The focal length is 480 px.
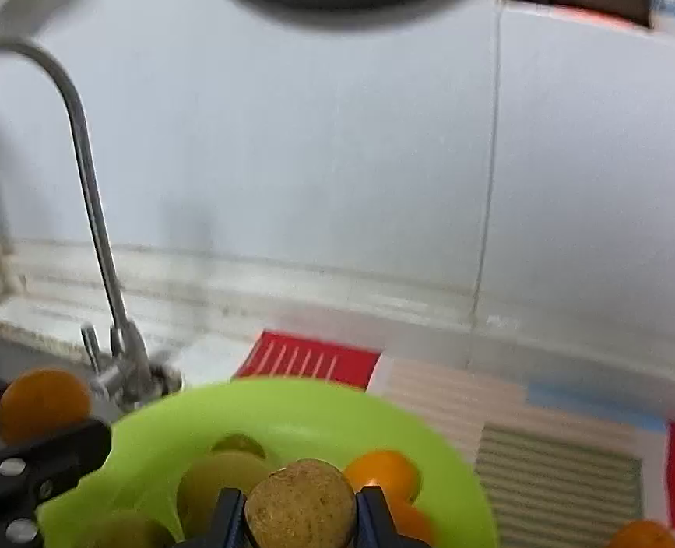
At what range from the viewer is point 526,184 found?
0.267 metres

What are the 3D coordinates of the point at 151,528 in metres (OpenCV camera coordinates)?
(-0.072, 0.096, 0.157)

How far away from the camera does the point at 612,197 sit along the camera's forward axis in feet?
0.816

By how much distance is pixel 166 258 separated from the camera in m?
0.386

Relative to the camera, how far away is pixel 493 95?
0.832ft

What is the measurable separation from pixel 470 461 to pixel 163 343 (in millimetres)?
252

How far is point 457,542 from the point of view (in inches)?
7.18

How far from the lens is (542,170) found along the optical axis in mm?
260

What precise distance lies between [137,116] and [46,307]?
9.17 inches

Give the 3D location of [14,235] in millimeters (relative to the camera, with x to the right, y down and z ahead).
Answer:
(-362, -62, 458)

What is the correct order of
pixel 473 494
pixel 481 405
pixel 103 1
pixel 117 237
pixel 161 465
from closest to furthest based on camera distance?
pixel 473 494 → pixel 161 465 → pixel 481 405 → pixel 103 1 → pixel 117 237

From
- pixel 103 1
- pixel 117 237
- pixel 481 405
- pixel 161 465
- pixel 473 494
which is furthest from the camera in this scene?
pixel 117 237

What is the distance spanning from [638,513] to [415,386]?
0.530 feet

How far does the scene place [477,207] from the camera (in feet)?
0.932

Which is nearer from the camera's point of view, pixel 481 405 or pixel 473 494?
pixel 473 494

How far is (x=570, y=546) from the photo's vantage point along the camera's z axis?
0.190m

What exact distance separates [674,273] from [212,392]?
29.7 centimetres

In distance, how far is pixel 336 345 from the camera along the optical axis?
329 mm

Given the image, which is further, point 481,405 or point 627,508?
point 481,405

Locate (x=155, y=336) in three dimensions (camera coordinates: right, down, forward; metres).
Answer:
(-0.150, 0.048, 0.374)

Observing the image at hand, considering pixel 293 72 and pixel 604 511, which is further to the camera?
pixel 293 72

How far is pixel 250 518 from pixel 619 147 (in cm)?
26.4

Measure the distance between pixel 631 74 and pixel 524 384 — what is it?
20.6 centimetres
